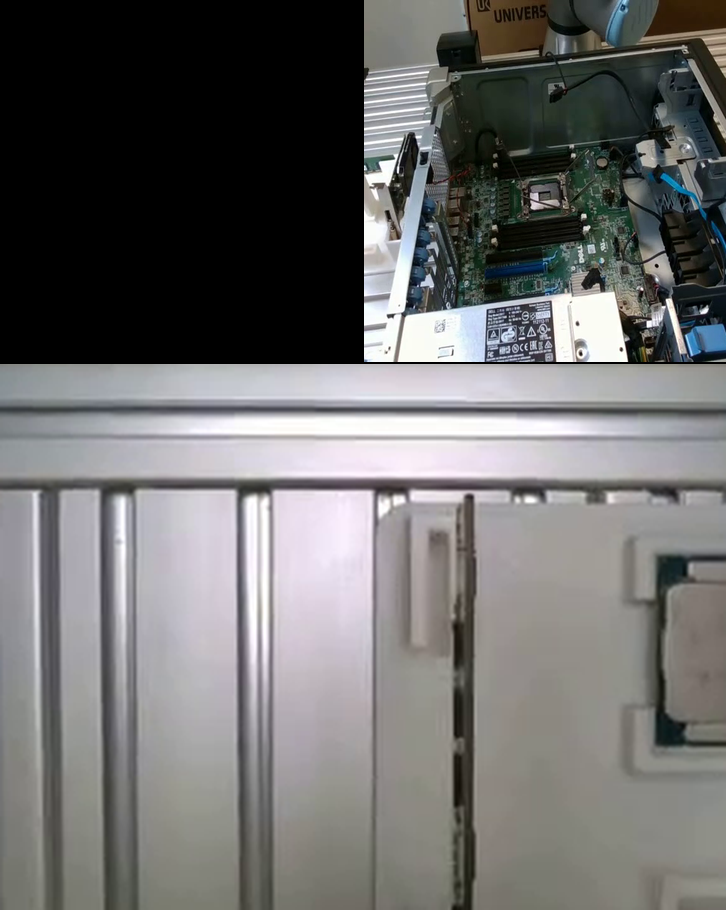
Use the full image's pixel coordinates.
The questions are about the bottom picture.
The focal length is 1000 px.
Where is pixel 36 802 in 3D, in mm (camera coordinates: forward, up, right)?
(291, -48, -95)

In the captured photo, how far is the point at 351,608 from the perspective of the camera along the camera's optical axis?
287 mm

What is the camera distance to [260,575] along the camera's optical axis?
28.9cm

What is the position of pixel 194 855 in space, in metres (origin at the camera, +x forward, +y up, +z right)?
(0.290, -0.063, -0.048)

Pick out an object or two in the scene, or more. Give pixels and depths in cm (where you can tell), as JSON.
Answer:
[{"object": "ram", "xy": [460, 739]}, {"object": "white holder", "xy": [570, 846], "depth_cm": 28.2}]

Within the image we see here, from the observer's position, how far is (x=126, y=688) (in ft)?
0.95

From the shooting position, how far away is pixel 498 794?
28.3 cm

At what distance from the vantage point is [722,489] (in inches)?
11.28

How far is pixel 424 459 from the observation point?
0.29 meters

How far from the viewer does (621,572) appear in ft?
0.92

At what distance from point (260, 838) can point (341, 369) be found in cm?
13.7

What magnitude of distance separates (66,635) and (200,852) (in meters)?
0.07

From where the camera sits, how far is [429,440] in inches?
11.29

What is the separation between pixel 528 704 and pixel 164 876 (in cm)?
11.6

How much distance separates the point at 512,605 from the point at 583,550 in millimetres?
26
